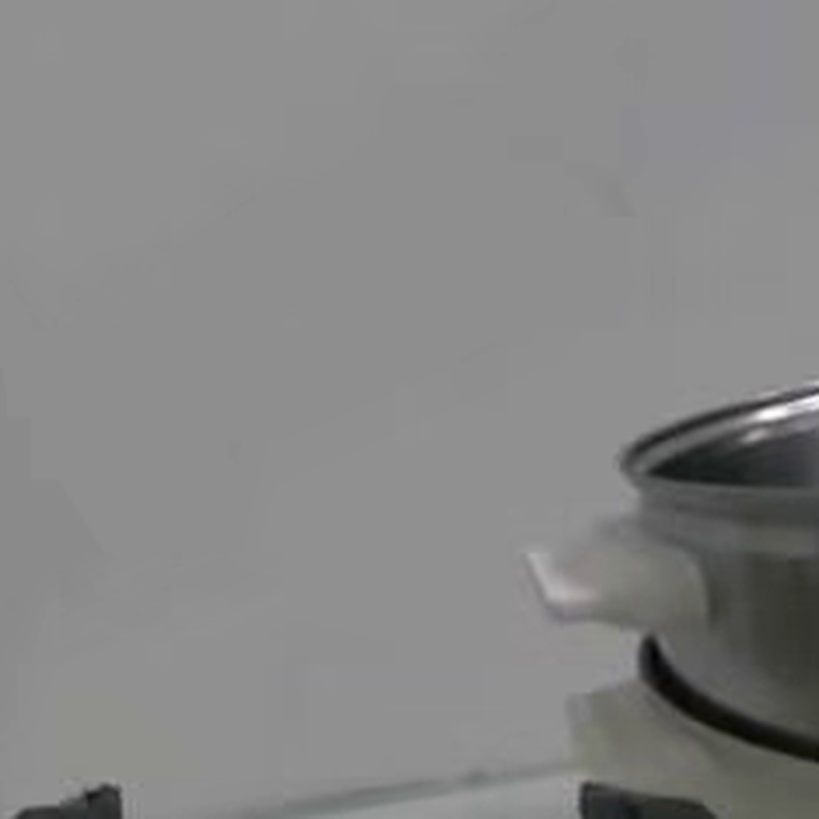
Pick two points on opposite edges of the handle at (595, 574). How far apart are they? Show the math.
Real size ≈ 5.3 cm
Edges: (533, 574), (701, 574)
Apparent size = 701 - 533 = 168 px
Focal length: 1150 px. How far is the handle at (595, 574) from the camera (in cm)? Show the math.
Distance = focal length · real size / apparent size = 1150 · 5.3 / 168 = 36.3 cm
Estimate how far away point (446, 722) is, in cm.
69.8
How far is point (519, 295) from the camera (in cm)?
65.3
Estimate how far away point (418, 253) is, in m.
0.653
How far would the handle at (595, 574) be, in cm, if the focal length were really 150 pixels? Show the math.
Distance = focal length · real size / apparent size = 150 · 5.3 / 168 = 4.7 cm
